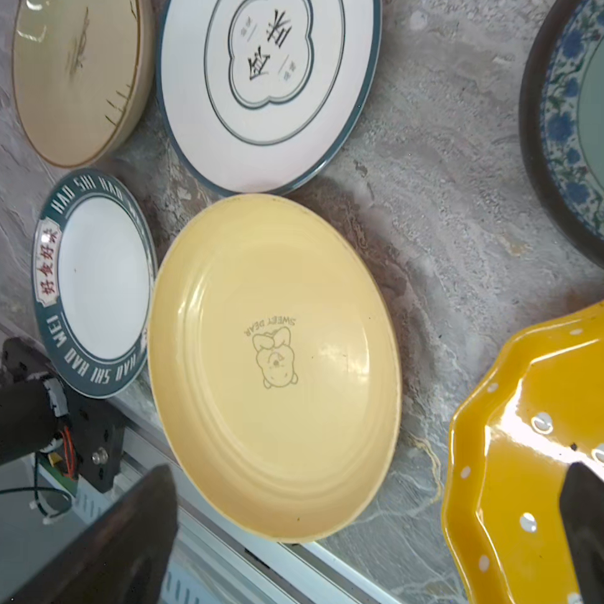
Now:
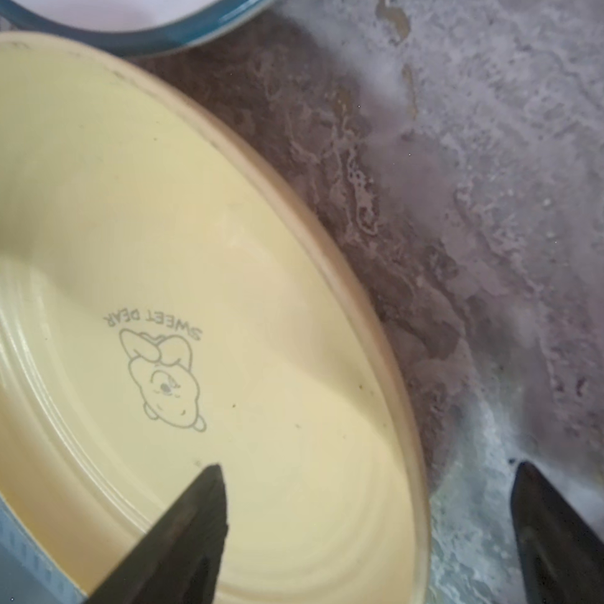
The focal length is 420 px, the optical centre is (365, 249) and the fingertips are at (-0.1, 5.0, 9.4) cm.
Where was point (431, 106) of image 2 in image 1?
[378, 194]
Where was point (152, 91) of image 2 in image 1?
[284, 202]
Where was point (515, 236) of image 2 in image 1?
[415, 232]
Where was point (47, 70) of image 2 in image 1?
[246, 206]
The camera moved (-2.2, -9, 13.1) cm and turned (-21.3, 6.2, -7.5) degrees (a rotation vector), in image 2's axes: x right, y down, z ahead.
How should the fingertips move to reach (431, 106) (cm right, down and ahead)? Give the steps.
Same point in image 1: (378, 194)
Lens distortion: small
Corrected for the turn = (378, 194) rotated by (21.3, -6.2, 7.5) degrees = (350, 18)
Parallax in y = 18 - 106 = -88 px
Pixels from centre = 18 - 249 = -231 px
Depth = (focal length * move down - pixels from centre * move ahead) / parallax = (420 * (-9) - (-231) * 13.1) / (-88) = (-3780 - (-3026.1)) / (-88) = -753.9 / (-88) = 8.6 cm
Right of the camera ≈ 1.3 cm
Down from the camera ≈ -2.7 cm
Offset = (right, down, depth) - fingertips = (1.3, -2.7, 8.6) - (-0.1, 5.0, 9.4) = (1.4, -7.7, -0.8) cm
Between the fingers? no
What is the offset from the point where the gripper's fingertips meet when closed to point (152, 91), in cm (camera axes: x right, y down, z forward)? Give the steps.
Same point in image 1: (284, 202)
Lens distortion: small
Corrected for the turn = (284, 202) rotated by (21.3, -6.2, 7.5) degrees = (241, 9)
Parallax in x = 241 - 152 = 89 px
Pixels from centre = 241 - 365 = -124 px
Depth = (focal length * move right - pixels from centre * move ahead) / parallax = (420 * (-2.2) - (-124) * 13.1) / 89 = (-924 - (-1624.4)) / 89 = 700.4 / 89 = 7.9 cm
Right of the camera = (x - centre x) * depth / focal length = (152 - 365) * 7.9 / 420 = -4.0 cm
Down from the camera = (y - centre y) * depth / focal length = (91 - 249) * 7.9 / 420 = -3.0 cm
Offset = (right, down, depth) - fingertips = (-4.0, -3.0, 7.9) - (-0.1, 5.0, 9.4) = (-3.9, -8.0, -1.5) cm
Between the fingers? no
